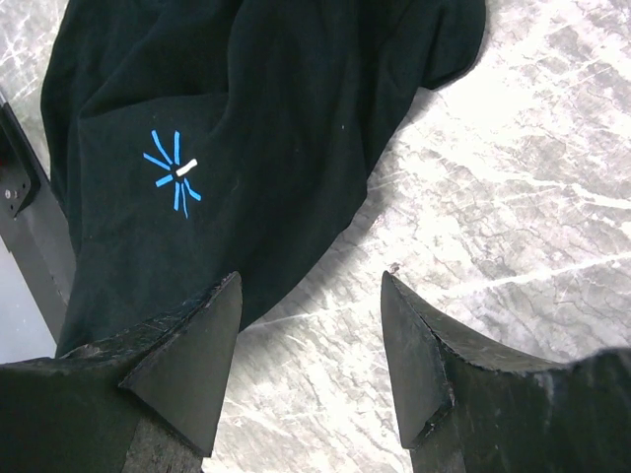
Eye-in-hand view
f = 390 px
Input: Identify whether the black cloth at (283, 96) is left or right of the gripper in the image. Reply in plain English.
Output: To grasp the black cloth at (283, 96), the jaws have to slide left.
Input: Approach-axis distance from fingertips to the black cloth at (283, 96), please. Reply in plain English.
Output: Moving straight along its axis, the tool tip reaches the level of the black cloth at (283, 96) after 0.108 m.
